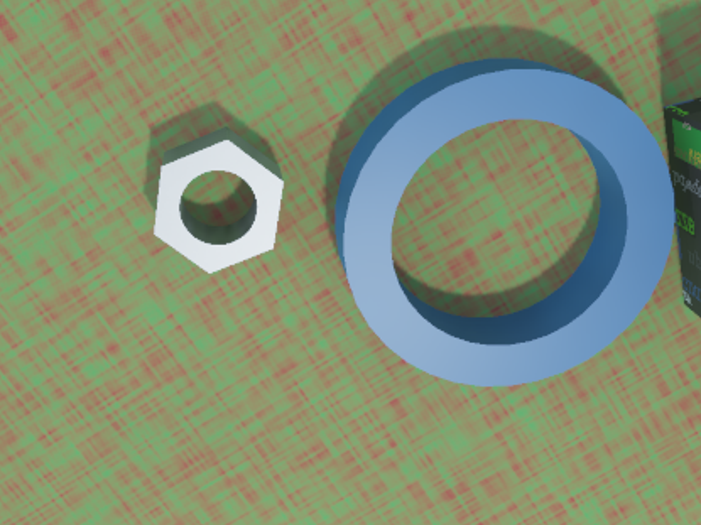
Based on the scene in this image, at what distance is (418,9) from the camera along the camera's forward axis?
324mm

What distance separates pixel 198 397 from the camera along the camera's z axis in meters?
0.359

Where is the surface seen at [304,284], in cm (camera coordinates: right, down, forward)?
(-1.6, 0.8, 35.0)

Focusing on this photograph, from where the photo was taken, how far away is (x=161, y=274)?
1.122ft

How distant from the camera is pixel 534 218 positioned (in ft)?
1.158

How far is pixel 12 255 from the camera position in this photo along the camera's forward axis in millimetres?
333

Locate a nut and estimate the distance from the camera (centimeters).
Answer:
(228, 237), 32.7 centimeters

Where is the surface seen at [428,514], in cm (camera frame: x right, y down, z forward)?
(2.9, 9.6, 38.8)

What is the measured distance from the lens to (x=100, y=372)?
13.83 inches

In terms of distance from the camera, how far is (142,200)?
0.333 meters

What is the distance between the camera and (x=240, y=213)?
0.339 m
